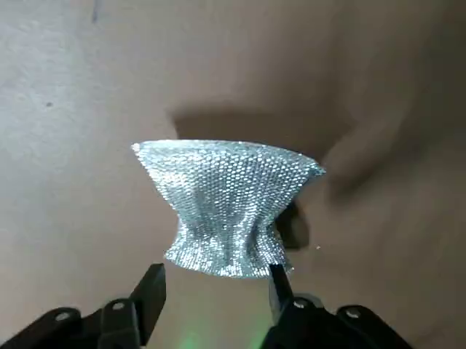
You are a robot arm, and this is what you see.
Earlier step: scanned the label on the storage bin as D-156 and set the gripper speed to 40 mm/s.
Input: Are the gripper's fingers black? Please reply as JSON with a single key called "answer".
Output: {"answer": "yes"}
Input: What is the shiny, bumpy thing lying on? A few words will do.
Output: A plain brownish-grey surface
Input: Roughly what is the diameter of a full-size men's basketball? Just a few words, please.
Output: About 24 centimetres
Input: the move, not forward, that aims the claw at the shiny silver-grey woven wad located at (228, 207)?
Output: 0.6 cm to the right and 3.9 cm up.
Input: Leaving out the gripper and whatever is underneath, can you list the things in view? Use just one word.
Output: Pouch
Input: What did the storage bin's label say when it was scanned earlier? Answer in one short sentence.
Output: The storage bin's label said D-156.
